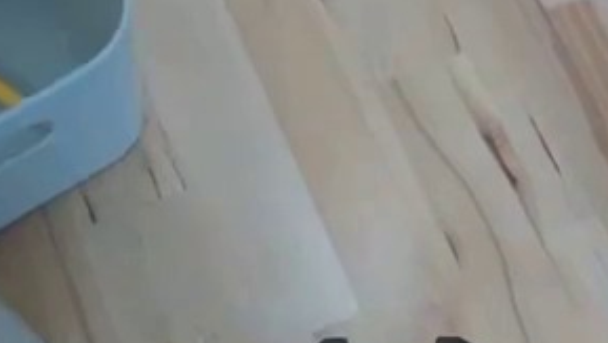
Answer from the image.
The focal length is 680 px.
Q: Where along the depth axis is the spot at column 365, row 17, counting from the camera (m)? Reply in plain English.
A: Somewhere near 0.305 m.
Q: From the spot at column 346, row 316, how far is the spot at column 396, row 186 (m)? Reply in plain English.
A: approx 0.058 m
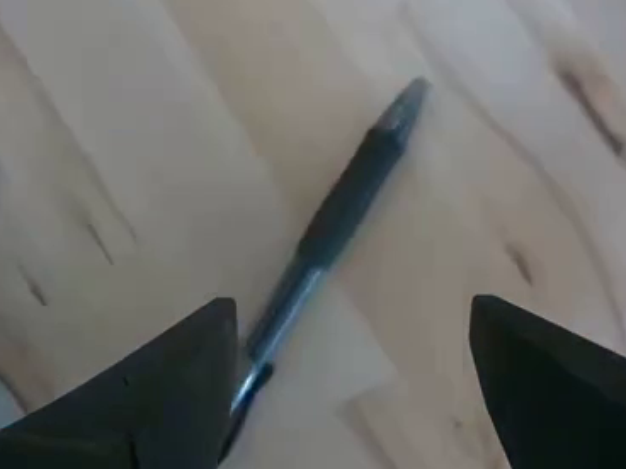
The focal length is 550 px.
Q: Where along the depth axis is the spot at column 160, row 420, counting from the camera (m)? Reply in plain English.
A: Somewhere near 0.066 m.
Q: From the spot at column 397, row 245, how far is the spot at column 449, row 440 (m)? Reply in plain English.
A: approx 0.060 m
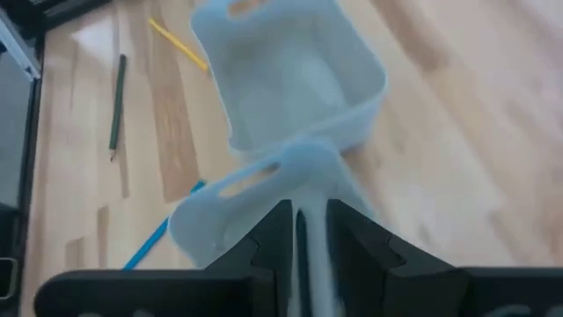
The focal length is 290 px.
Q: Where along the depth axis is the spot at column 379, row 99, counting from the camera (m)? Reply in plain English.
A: Somewhere near 0.216 m.
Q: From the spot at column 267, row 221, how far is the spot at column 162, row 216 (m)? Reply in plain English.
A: approx 0.266 m
